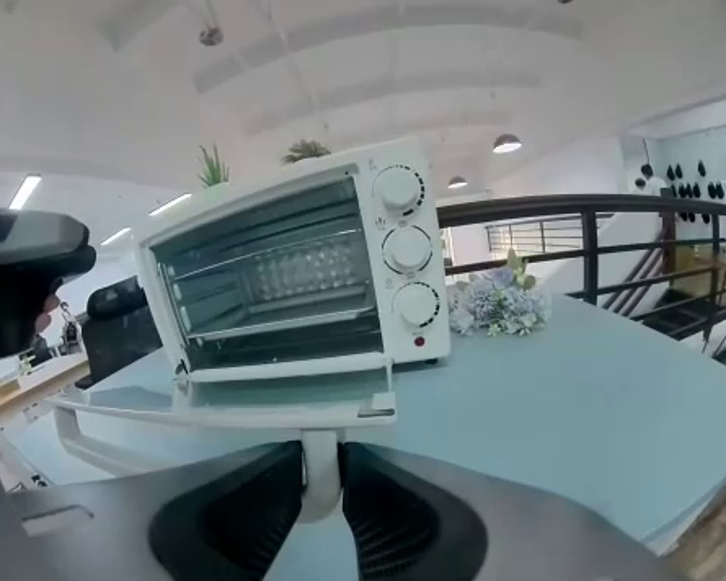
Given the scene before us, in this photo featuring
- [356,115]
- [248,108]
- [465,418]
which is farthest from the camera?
[356,115]

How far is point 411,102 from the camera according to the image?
397.7 centimetres

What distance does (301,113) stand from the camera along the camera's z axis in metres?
3.74

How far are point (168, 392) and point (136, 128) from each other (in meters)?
3.02

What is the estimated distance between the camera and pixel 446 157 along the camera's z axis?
5541 mm

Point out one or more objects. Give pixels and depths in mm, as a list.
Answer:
- toaster oven [297,279]: 539 mm

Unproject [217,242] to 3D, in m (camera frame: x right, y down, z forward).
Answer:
(-0.238, -0.086, 0.368)

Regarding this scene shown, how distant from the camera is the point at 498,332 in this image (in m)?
0.38

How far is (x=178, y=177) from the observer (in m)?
2.42

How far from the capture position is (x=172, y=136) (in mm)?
2238

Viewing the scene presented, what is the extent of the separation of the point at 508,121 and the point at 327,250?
609.2cm

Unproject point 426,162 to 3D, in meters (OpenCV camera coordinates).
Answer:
(0.069, -0.136, 0.251)

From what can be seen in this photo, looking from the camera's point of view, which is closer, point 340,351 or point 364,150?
point 364,150

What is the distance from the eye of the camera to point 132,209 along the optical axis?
3.58 meters

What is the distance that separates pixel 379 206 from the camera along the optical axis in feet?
0.86

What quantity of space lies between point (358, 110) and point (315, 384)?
16.353 feet

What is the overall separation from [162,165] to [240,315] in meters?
2.97

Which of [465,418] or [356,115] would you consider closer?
[465,418]
